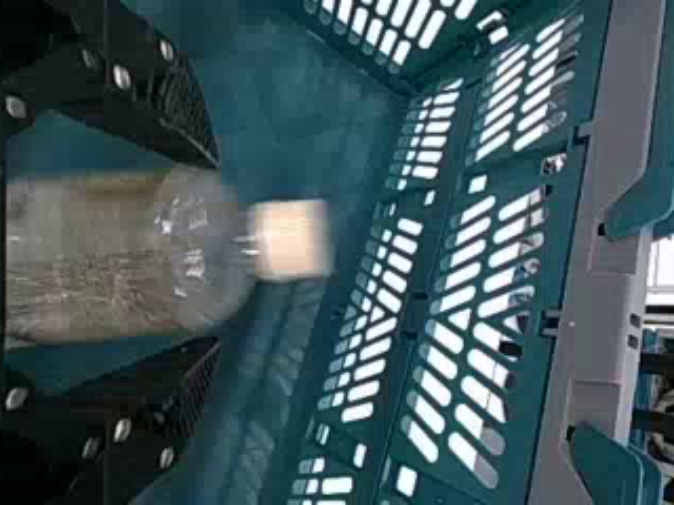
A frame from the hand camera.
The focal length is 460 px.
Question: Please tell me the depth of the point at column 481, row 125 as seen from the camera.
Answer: 11.2 in

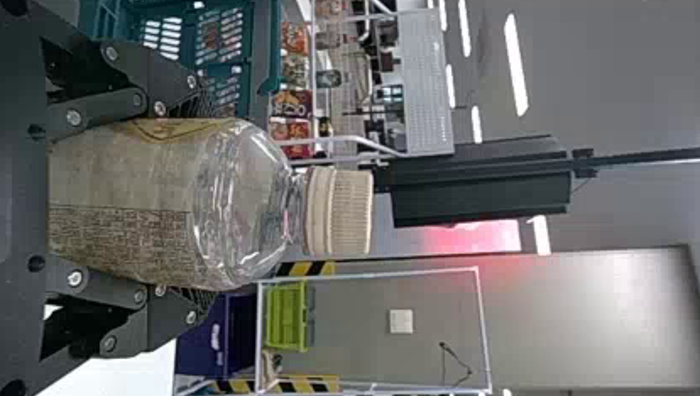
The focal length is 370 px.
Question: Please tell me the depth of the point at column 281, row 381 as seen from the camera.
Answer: 78.7 in

